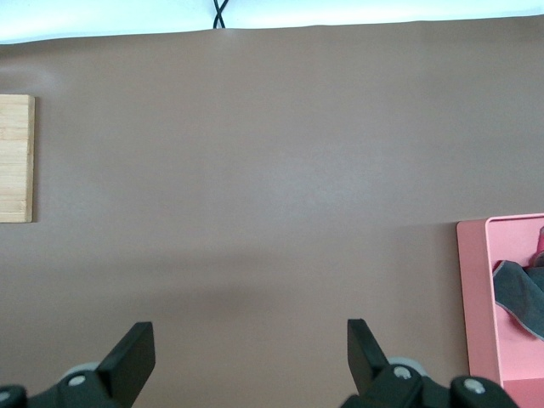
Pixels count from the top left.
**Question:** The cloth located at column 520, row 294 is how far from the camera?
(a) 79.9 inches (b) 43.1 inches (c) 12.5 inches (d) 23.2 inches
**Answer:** (d) 23.2 inches

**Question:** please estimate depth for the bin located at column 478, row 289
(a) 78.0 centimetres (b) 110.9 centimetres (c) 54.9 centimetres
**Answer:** (c) 54.9 centimetres

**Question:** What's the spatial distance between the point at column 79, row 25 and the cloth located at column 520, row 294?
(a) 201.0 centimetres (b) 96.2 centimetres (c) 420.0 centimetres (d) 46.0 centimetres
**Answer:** (b) 96.2 centimetres

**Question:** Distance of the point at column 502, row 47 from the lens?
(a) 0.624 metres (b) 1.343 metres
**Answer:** (a) 0.624 metres

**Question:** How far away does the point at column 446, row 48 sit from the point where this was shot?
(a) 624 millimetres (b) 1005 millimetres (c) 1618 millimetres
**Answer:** (a) 624 millimetres

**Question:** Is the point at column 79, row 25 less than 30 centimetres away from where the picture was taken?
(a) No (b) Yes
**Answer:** (a) No

